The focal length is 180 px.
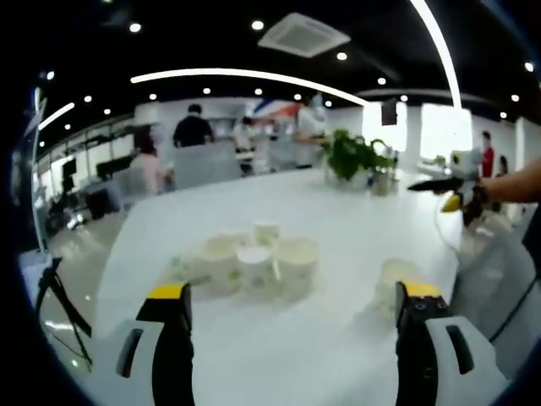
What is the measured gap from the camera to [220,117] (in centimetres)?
420.2

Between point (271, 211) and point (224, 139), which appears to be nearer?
point (271, 211)

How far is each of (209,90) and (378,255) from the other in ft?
17.426

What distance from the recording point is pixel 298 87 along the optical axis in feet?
16.505

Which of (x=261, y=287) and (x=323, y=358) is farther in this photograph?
(x=261, y=287)

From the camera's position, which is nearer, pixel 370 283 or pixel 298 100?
pixel 370 283

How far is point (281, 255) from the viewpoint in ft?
0.857

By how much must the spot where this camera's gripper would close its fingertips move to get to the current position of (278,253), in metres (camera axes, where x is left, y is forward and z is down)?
(0.011, 0.143, 0.018)

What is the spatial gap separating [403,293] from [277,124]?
18.639ft

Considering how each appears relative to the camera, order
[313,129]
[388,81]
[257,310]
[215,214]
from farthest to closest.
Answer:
[388,81] → [313,129] → [215,214] → [257,310]

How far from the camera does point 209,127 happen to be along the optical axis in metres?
2.182

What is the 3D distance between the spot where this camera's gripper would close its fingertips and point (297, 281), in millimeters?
144

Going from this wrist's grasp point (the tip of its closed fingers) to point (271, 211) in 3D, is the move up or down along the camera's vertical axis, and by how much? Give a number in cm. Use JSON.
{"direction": "up", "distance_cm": 4.0}

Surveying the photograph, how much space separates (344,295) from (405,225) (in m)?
0.381

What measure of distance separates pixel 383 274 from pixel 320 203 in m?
0.506

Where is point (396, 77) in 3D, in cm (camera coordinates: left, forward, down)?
(-262.4, 286.0, -314.1)

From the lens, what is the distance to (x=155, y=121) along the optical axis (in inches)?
127.52

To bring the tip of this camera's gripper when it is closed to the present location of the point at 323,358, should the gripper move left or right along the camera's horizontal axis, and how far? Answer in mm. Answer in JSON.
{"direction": "right", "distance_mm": 48}

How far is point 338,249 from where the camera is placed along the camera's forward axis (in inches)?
15.79

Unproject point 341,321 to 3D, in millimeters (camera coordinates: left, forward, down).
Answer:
(-79, 220, 169)

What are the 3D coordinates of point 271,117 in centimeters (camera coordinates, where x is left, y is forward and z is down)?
(49.7, 507.4, -281.9)

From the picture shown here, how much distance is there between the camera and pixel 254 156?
2709mm

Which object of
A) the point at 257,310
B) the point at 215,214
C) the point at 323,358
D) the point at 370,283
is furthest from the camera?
the point at 215,214

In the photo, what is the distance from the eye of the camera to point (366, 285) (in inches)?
11.28

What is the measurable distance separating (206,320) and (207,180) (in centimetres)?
99.6

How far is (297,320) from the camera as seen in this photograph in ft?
0.753

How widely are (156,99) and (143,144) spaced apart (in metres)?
2.472
